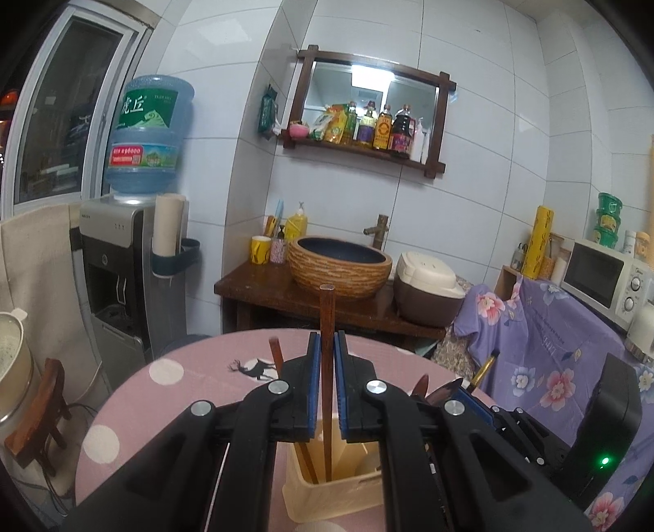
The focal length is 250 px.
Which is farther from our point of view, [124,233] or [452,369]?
[452,369]

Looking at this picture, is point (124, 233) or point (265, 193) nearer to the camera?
point (124, 233)

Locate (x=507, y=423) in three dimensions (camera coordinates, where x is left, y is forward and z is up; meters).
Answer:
(-0.130, 0.122, -0.107)

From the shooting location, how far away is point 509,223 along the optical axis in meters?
1.054

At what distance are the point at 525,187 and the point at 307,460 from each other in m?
1.494

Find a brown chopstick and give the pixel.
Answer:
[327,327]

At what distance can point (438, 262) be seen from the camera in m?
0.813

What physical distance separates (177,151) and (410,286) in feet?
2.830

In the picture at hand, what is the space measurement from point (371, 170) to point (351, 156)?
11.2 cm

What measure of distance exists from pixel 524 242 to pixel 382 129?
3.226 feet

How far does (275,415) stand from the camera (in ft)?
0.221

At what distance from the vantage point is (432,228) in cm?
111.0

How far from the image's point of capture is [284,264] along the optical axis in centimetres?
106.8

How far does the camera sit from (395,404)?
6.6cm

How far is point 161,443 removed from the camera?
4.6 centimetres

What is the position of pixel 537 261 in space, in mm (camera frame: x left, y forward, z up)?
(-1000, 880, 63)

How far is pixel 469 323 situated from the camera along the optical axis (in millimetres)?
724

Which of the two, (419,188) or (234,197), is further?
(419,188)
